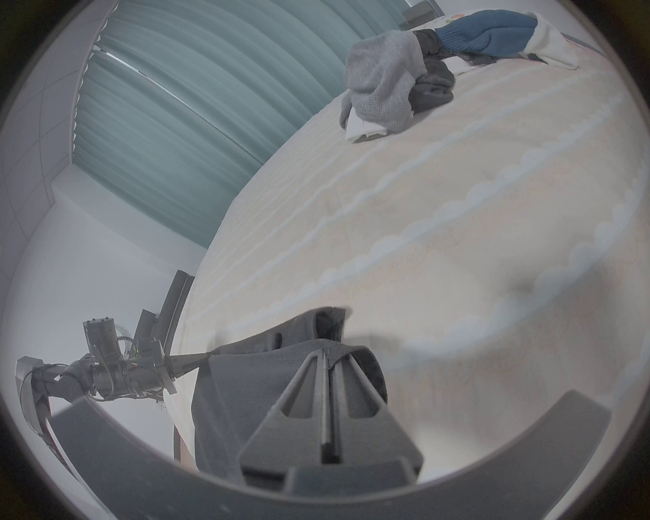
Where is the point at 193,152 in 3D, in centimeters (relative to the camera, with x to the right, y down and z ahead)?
(-118.5, -97.1, 119.1)

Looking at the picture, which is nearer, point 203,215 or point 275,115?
point 275,115

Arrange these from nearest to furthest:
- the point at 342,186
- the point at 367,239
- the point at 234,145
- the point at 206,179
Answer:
the point at 367,239 < the point at 342,186 < the point at 234,145 < the point at 206,179

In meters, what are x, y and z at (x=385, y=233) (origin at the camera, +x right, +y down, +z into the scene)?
(0.051, -0.023, 0.142)

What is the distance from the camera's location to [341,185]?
0.226 metres

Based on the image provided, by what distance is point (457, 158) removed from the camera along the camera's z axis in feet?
0.389

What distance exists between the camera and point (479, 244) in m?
0.087

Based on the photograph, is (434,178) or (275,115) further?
(275,115)

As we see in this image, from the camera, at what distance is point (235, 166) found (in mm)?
1362

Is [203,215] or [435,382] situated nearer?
[435,382]

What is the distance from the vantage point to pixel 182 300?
5.810 feet

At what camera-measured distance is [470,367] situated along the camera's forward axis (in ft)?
0.212

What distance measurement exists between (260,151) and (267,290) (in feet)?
4.884

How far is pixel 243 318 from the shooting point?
0.244 meters

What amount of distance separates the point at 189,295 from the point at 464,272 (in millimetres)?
1053

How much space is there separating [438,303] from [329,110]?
89.0 centimetres

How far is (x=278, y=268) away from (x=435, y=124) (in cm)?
27.4

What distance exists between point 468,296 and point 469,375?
43mm

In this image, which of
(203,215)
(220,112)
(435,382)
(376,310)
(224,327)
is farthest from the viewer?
(203,215)

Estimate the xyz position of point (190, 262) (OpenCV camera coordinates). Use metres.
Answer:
(-1.808, 0.023, 2.006)

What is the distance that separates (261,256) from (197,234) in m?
2.351

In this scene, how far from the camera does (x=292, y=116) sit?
3.523ft

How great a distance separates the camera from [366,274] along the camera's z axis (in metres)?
0.137
